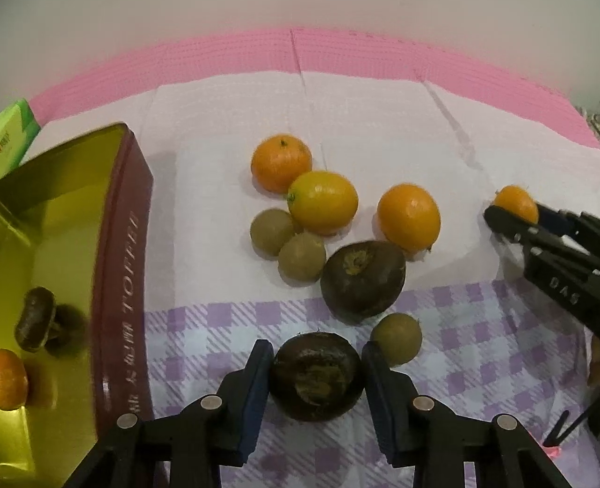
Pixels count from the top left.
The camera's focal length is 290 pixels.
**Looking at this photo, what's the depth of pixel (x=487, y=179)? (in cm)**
Somewhere near 20.6 cm.

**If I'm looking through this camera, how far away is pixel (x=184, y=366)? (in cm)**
Depth: 12.7 cm.

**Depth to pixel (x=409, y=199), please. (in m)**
0.148 m from the camera.

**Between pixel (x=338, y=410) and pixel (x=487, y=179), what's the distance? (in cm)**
Best guess: 21.9 cm.

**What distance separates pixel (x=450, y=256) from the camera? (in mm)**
That's 169 mm.

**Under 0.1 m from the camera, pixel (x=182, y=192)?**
No

